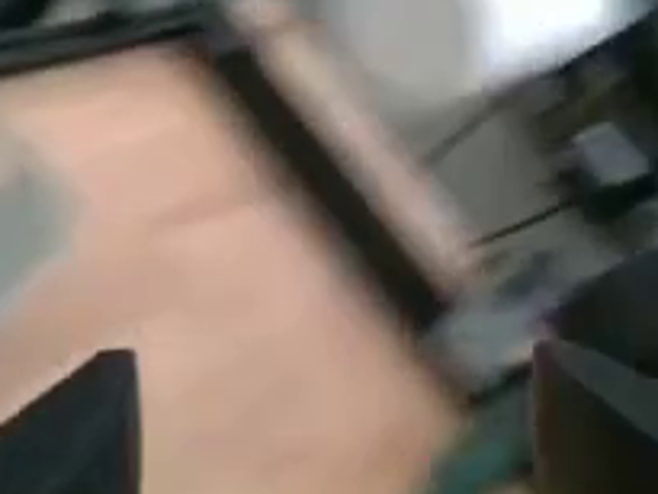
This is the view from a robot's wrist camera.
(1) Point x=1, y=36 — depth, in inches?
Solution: Approximately 22.8 inches.
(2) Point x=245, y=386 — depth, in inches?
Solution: Approximately 23.0 inches.
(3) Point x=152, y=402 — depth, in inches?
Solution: Approximately 20.7 inches.
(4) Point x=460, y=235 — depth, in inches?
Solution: Approximately 34.7 inches.
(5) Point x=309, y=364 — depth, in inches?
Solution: Approximately 25.2 inches.
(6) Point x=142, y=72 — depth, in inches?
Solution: Approximately 27.0 inches.
